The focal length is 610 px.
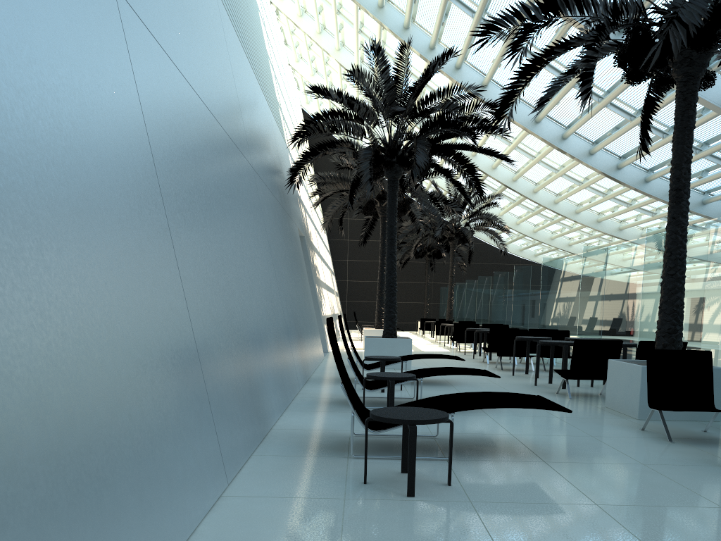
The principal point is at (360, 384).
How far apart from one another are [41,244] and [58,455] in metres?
0.80

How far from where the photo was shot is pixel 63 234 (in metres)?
2.48

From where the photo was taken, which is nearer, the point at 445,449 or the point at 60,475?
the point at 60,475

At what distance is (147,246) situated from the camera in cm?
350

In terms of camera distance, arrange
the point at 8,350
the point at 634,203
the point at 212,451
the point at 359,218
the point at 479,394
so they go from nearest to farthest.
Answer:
the point at 8,350 → the point at 212,451 → the point at 479,394 → the point at 634,203 → the point at 359,218

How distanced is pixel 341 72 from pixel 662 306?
22.8m

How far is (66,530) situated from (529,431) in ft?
16.9

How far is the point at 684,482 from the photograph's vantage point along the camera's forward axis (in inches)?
180

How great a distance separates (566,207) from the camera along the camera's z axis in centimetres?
2476

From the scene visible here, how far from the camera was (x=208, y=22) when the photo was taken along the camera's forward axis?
732 cm

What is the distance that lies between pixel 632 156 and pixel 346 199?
8.32 metres

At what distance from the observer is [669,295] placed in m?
7.62

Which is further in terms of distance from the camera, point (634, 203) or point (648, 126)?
point (634, 203)

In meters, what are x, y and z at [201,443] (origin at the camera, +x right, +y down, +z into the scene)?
(-0.98, 0.36, 3.77)

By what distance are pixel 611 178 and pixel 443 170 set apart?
26.0 ft

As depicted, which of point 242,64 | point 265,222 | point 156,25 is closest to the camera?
point 156,25

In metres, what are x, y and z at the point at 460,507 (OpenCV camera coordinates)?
(0.63, 0.77, 3.87)

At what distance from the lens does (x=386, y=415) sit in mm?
4190

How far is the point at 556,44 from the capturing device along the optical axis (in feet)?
26.4

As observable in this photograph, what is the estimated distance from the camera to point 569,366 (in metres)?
14.7

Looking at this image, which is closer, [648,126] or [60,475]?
[60,475]

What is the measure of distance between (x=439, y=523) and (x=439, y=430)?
2.84 metres

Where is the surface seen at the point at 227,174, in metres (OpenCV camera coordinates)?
(-1.43, -2.27, 6.61)
